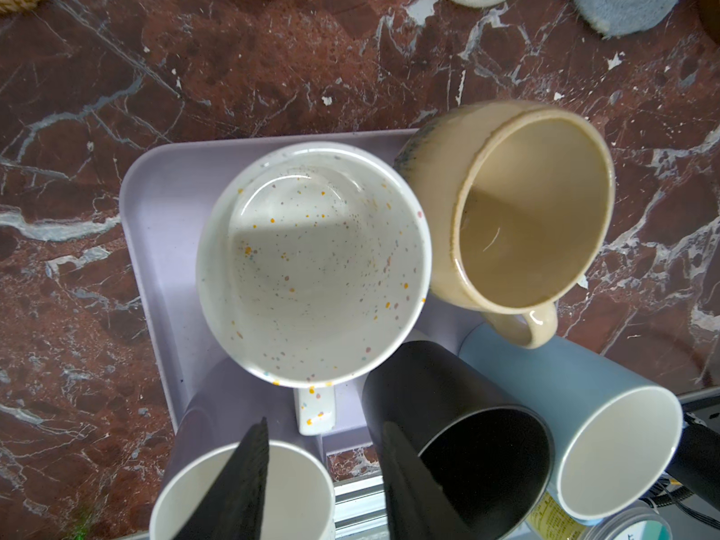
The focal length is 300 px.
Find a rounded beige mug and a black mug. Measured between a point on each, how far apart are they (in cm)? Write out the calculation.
Rounded beige mug: at (524, 210), depth ≈ 17.4 cm
Black mug: at (469, 444), depth ≈ 20.0 cm
Offset across the image ≈ 14.2 cm
Depth offset = 20.0 - 17.4 = 2.6 cm
Straight-line distance = sqrt(offset across the image^2 + depth offset^2) = sqrt(14.2^2 + 2.6^2) = 14.4 cm
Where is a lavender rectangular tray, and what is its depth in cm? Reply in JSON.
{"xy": [155, 186], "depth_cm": 17.7}
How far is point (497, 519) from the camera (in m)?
0.170
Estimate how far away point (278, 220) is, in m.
0.177
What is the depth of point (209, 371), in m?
0.213
